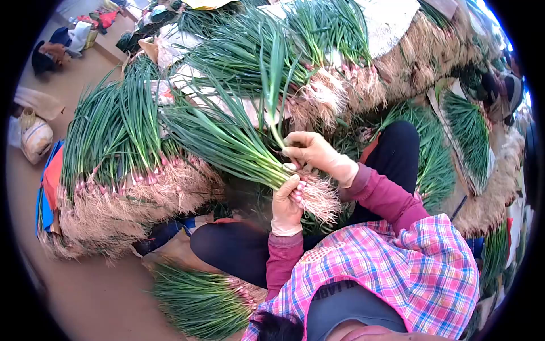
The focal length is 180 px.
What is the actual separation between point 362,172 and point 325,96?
19.9 cm

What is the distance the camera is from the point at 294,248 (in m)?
0.36

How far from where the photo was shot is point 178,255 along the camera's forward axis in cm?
67.3

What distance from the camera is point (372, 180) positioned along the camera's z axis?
0.32 meters

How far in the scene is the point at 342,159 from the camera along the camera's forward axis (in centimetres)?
33.6

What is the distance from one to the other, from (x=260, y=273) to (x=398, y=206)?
0.37m

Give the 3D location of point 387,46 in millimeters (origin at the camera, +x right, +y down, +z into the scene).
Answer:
(426, -442, 428)

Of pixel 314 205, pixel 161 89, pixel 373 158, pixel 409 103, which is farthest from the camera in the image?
pixel 409 103

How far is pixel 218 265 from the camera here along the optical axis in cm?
37.5

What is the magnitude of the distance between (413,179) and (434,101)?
33.14 inches

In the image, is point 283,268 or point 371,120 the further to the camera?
point 371,120

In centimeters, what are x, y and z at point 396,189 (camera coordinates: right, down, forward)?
(27.8, 5.4, 31.6)

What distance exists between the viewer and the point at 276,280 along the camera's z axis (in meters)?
0.37

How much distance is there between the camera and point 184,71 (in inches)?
20.72

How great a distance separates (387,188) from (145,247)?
1.06m

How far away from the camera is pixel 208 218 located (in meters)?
0.70

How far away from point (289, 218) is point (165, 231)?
0.61m

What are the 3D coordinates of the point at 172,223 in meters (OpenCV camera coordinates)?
(-0.431, 0.252, 0.635)

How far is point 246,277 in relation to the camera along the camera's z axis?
14.91 inches

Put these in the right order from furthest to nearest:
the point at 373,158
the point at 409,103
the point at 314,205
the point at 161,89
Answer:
1. the point at 409,103
2. the point at 161,89
3. the point at 373,158
4. the point at 314,205

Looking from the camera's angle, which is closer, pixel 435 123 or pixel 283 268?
pixel 283 268

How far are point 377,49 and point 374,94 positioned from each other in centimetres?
18.5
